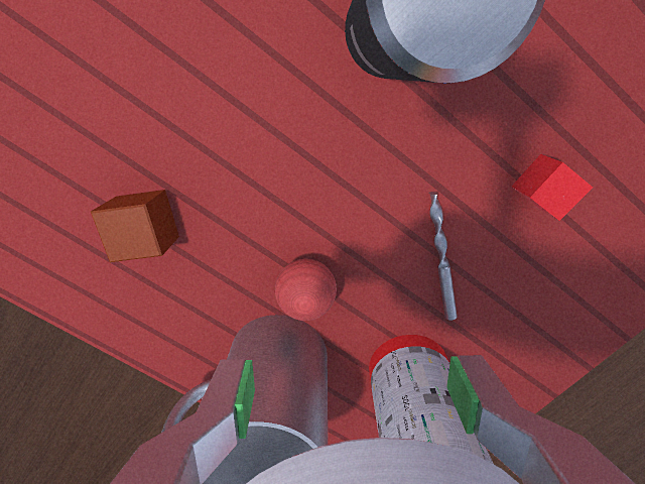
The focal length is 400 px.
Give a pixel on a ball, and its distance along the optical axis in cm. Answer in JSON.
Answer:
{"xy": [305, 289], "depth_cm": 25.7}

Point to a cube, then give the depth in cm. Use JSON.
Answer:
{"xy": [136, 226], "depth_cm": 24.6}

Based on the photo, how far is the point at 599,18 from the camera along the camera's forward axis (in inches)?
9.15

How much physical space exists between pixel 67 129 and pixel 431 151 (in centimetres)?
23.7

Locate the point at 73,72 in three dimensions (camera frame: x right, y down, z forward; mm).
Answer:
(-153, -104, 245)

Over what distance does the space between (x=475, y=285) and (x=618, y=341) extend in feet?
0.43

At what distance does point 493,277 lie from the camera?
0.980ft

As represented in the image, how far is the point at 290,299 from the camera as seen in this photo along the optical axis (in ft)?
0.85

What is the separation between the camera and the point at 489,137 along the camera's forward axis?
0.849 ft

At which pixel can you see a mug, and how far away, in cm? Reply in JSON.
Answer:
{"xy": [276, 399], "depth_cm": 23.2}

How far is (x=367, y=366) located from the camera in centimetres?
33.1

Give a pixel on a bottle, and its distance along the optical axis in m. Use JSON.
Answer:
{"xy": [417, 394], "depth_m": 0.261}

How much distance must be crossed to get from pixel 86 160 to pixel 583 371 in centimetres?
41.3

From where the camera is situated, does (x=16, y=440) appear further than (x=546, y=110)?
Yes

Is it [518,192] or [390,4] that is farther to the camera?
[518,192]

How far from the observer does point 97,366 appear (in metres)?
1.27

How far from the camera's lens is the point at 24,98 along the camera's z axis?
0.823 feet

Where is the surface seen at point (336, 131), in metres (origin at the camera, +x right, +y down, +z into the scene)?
(0.009, -0.071, 0.258)

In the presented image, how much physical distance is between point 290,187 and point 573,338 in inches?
10.03

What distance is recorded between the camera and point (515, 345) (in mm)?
322

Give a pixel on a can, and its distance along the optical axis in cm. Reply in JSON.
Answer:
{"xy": [436, 36], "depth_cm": 11.7}
